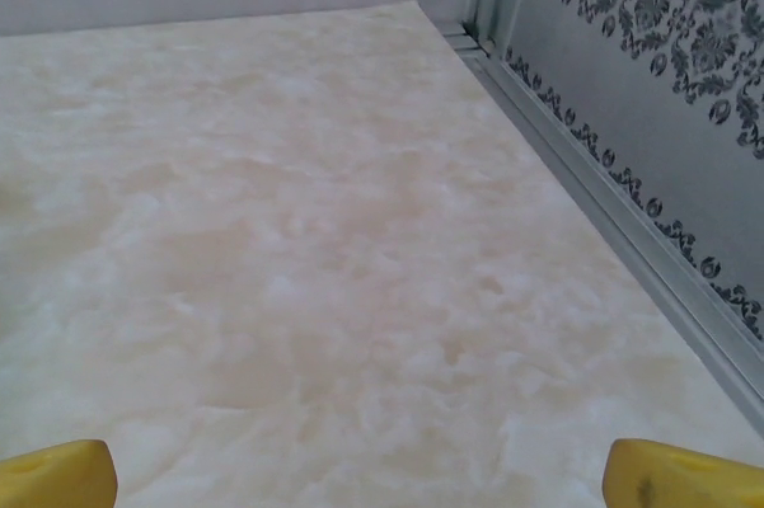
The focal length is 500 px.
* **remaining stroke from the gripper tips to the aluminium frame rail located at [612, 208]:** 25.4 centimetres
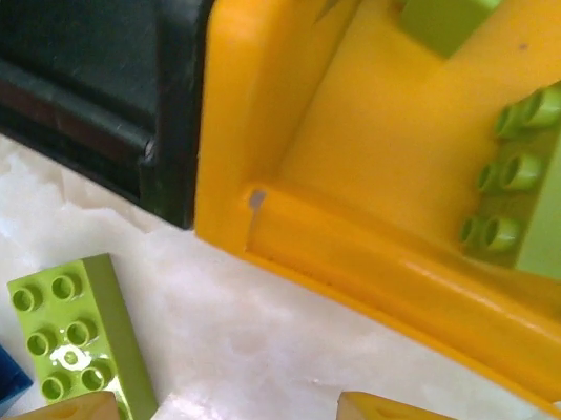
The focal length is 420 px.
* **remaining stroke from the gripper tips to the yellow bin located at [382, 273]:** 1.6 centimetres
